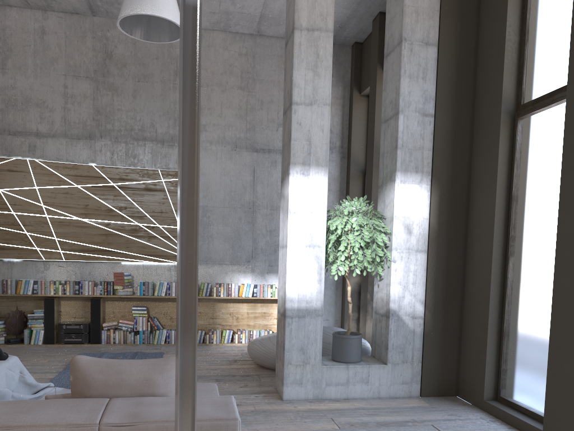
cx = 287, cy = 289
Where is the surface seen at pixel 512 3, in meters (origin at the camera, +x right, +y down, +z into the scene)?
(2.18, -2.77, 4.76)

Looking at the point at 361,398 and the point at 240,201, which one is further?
the point at 240,201

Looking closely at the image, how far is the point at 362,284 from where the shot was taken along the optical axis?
25.5 feet

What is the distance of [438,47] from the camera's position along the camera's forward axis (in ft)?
17.1

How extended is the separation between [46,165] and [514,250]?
21.8 feet

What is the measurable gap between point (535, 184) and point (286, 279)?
2.54 metres

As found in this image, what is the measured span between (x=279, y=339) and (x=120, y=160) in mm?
4437

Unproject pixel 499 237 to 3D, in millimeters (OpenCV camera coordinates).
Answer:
(2129, -527, 4932)

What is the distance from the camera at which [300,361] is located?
517 centimetres

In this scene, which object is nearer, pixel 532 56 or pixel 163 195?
pixel 532 56

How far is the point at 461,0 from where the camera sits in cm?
519

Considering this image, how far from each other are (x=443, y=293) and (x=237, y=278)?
3.94 m

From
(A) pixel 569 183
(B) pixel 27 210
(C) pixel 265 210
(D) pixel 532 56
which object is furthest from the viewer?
(C) pixel 265 210

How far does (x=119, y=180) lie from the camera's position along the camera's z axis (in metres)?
7.87

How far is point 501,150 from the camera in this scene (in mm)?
4864

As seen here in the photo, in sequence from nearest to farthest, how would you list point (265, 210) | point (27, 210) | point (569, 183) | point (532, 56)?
point (569, 183), point (532, 56), point (27, 210), point (265, 210)

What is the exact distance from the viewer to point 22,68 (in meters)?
7.51

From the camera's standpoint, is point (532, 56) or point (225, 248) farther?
point (225, 248)

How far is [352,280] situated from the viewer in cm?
859

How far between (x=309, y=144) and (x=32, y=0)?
5.32 m

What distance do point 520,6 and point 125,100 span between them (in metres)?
5.72

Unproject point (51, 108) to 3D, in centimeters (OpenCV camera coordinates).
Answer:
(-365, -281, 763)

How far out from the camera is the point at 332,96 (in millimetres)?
8447
